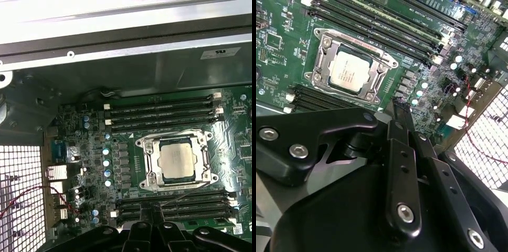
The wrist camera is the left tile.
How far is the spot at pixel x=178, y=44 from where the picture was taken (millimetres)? 133 mm.
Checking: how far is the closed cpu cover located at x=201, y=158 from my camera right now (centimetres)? 26.2 cm.
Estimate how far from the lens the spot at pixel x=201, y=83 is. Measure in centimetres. 25.9 cm.
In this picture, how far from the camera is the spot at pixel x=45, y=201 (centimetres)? 24.9 cm.
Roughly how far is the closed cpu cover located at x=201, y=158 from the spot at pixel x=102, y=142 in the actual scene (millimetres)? 133 mm.
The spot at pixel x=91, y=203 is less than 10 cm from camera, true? Nope.
